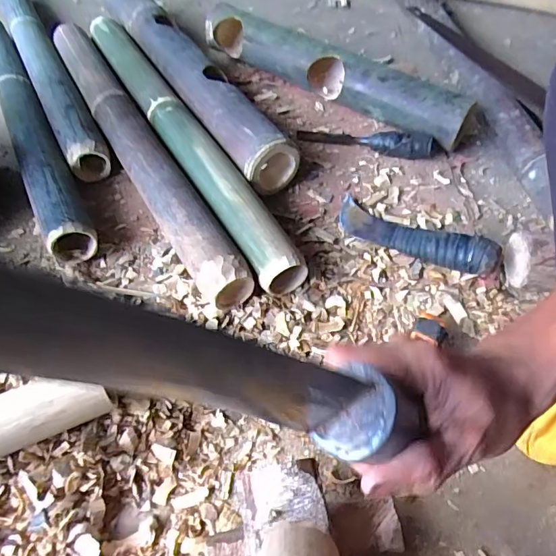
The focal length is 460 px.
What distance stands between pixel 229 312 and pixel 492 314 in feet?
1.002

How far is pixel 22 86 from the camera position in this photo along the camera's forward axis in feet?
2.404

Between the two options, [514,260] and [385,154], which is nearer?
[514,260]

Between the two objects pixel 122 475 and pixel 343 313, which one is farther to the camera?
pixel 343 313

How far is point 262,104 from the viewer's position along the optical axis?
756 millimetres

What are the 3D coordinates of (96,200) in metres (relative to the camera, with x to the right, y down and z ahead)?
(-0.253, -0.108, 0.643)

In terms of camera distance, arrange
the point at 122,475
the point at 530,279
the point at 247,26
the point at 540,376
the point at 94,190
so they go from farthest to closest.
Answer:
the point at 247,26, the point at 94,190, the point at 530,279, the point at 122,475, the point at 540,376

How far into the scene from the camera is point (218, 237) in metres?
0.522

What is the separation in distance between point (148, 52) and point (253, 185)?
1.235 feet

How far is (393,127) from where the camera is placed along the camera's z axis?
69.9cm

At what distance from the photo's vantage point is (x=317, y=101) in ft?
2.457

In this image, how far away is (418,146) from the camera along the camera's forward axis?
0.657 meters

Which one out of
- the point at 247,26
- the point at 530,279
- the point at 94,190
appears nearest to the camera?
the point at 530,279

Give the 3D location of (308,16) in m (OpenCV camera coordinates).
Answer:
(0.065, -0.551, 0.972)

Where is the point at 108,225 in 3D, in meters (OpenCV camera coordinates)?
(-0.226, -0.071, 0.615)

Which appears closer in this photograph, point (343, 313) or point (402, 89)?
point (343, 313)

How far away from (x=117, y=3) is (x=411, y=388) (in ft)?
3.078

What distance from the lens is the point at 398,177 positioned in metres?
0.656

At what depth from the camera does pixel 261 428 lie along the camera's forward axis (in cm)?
47.5

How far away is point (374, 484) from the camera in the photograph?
0.199 m

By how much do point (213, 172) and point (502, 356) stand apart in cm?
42.6

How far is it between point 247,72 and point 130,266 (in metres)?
0.449

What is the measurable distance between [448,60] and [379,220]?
34.6 cm
